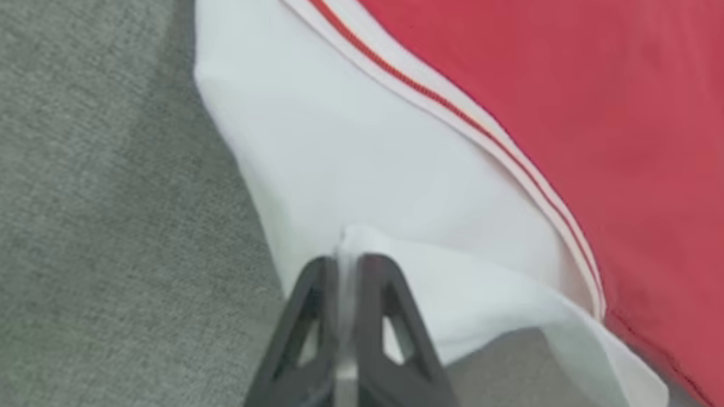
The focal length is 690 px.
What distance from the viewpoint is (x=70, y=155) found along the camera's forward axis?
0.462ft

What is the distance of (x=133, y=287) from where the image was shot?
0.147 meters

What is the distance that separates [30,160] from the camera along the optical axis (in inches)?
5.28

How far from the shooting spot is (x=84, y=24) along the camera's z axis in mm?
146

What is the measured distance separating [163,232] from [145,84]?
3.4cm

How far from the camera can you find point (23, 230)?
131 millimetres

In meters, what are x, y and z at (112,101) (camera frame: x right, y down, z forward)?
(-0.055, -0.022, 0.149)

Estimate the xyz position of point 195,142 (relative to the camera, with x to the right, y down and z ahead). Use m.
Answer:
(-0.040, -0.015, 0.163)

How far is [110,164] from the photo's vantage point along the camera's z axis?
147 millimetres

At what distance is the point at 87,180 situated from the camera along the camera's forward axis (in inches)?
5.62

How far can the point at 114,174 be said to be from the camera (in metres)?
0.147

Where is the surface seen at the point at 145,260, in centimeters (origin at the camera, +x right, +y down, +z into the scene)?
(-4.9, 1.3, 15.0)

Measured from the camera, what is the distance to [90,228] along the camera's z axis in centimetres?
14.2
